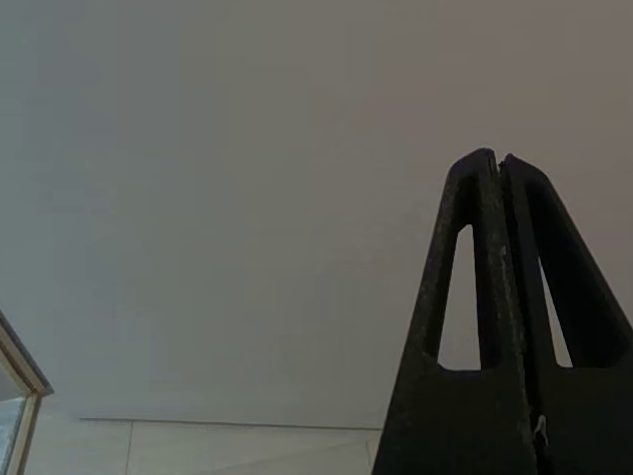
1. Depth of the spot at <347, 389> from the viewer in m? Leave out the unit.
0.834
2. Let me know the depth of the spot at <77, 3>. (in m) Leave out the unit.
0.529
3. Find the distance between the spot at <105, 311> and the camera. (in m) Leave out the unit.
0.795
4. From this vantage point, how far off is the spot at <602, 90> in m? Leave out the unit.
0.491
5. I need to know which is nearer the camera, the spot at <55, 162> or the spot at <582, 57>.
spot at <582, 57>
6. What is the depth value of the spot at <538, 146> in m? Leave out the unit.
0.538
